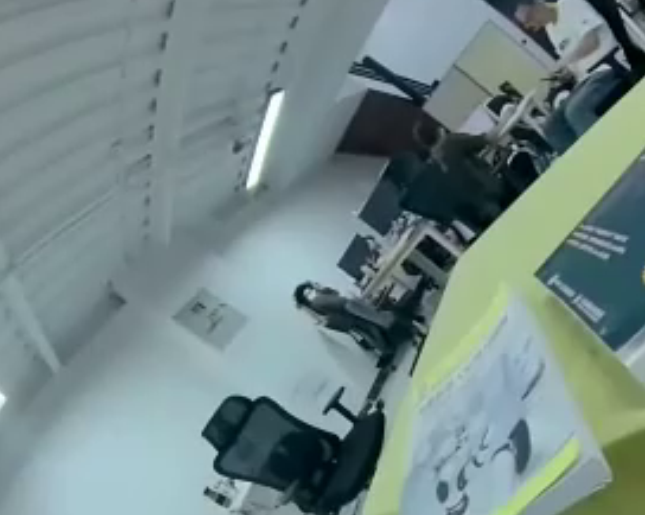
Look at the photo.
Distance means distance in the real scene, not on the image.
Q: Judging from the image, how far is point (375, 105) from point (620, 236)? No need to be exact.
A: Roughly 6.0 meters
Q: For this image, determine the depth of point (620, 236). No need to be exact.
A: Roughly 0.2 meters
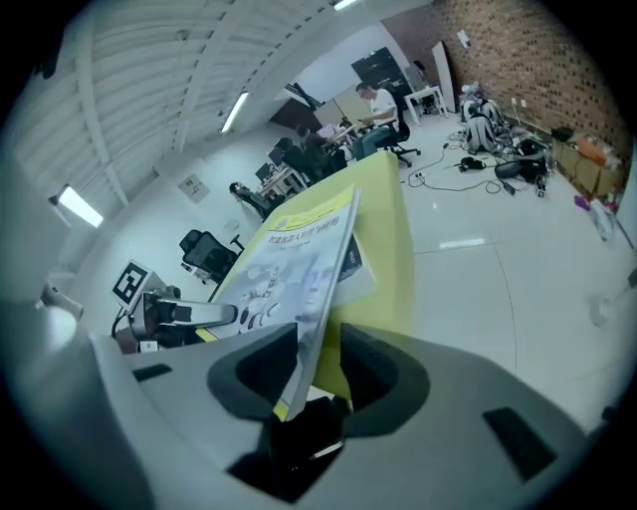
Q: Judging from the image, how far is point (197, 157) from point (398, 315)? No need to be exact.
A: Roughly 4.5 meters
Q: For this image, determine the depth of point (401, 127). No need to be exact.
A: Roughly 1.4 meters
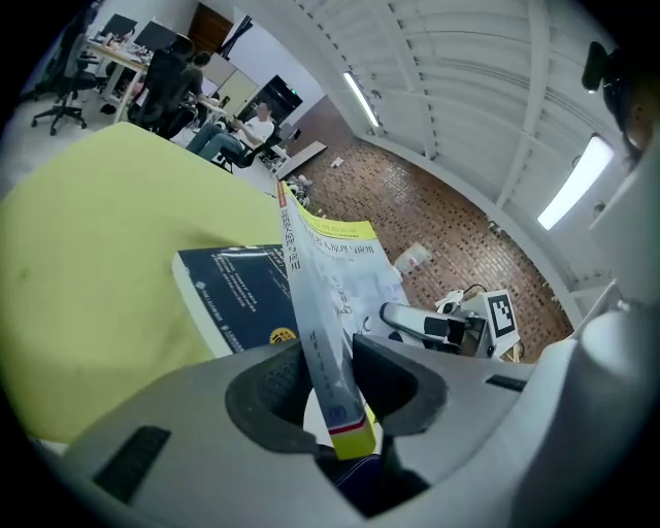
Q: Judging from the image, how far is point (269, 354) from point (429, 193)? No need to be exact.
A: Roughly 3.0 meters
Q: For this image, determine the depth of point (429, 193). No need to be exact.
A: Roughly 2.3 meters
